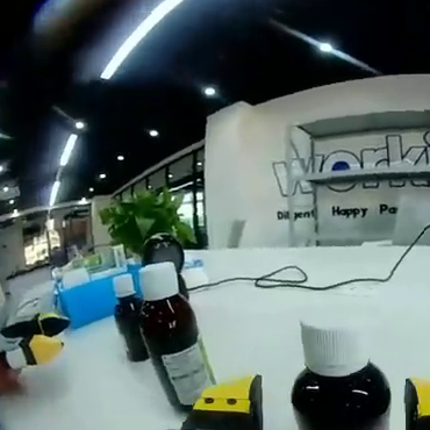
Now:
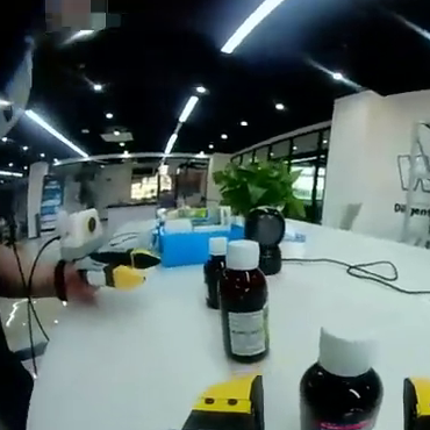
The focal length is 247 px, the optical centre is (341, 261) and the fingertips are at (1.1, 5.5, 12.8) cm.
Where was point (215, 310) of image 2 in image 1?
[143, 362]
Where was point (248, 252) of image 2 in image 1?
[165, 275]
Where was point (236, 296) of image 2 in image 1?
[164, 336]
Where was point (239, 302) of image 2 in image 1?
[169, 341]
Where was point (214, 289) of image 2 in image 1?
[135, 336]
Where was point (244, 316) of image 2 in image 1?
[180, 356]
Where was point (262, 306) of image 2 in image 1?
[195, 337]
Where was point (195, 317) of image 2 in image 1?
[124, 377]
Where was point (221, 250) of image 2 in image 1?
[127, 289]
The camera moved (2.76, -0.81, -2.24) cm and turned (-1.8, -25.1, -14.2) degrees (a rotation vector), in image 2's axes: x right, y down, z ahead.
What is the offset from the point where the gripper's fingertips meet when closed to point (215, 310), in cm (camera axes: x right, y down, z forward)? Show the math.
In image 1: (143, 362)
Lens distortion: too large to triangulate
Depth: about 31.2 cm
Right of the camera: about -17.8 cm
Down from the camera: about 7.0 cm
From the fingertips = (right, down, depth) - fingertips = (-17.8, 7.0, 31.2) - (1.1, 5.5, 12.8) = (-18.9, 1.5, 18.4) cm
Would closing now pinch that exact spot? no
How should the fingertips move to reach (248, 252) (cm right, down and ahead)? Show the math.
In image 1: (165, 275)
Lens distortion: too large to triangulate
Depth: about 19.9 cm
Right of the camera: about -7.9 cm
Down from the camera: about -0.7 cm
From the fingertips = (right, down, depth) - fingertips = (-7.9, -0.7, 19.9) - (1.1, 5.5, 12.8) = (-9.0, -6.2, 7.1) cm
Would closing now pinch that exact spot? no
